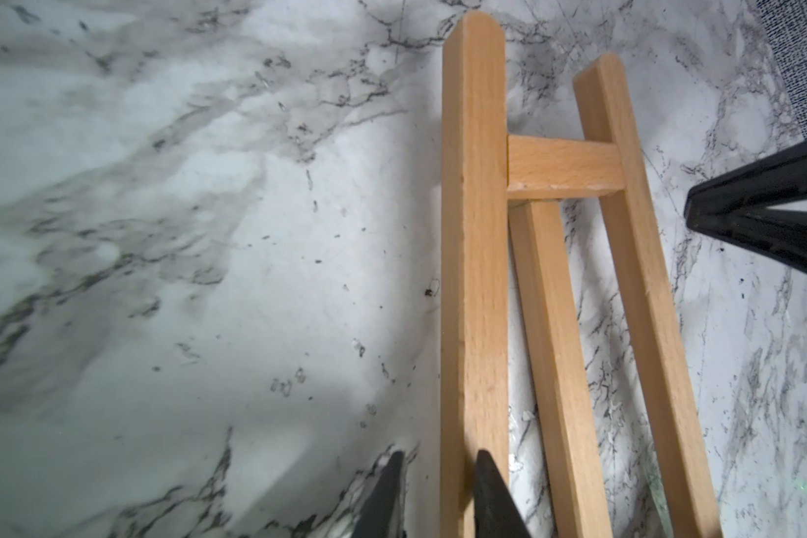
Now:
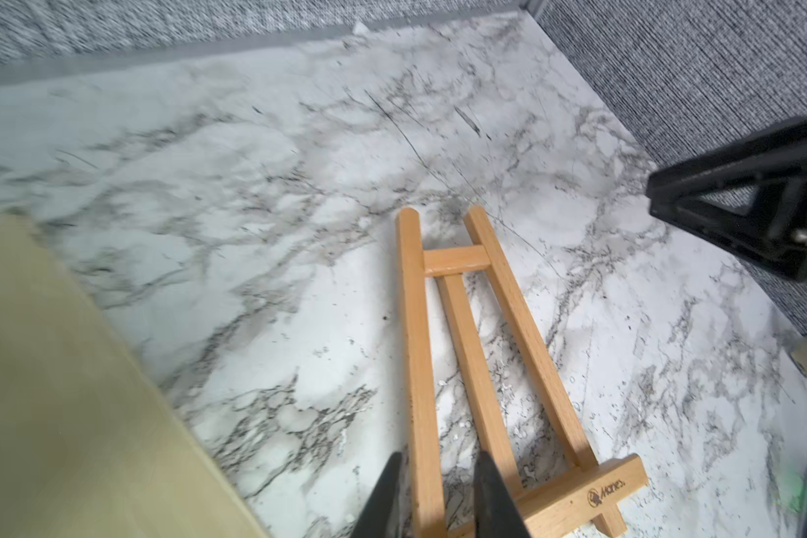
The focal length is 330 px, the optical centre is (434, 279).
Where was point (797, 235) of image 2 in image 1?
moved
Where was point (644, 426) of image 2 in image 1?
[750, 435]
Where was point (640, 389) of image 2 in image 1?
[748, 383]
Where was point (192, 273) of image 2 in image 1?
out of view
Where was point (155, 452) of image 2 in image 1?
out of view
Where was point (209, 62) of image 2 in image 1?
out of view
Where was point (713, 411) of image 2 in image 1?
[802, 402]
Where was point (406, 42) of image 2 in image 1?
out of view
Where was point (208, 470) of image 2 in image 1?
out of view
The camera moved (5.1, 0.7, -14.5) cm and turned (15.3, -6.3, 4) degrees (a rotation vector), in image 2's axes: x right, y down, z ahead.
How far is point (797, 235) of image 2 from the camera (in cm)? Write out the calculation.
Same point in image 1: it moved, so can't triangulate
Estimated depth ≈ 15.6 cm
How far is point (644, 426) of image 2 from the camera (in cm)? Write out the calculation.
Same point in image 1: (750, 435)
Lens distortion: small, but non-square pixels can throw off triangulation
Estimated depth ≈ 31.9 cm
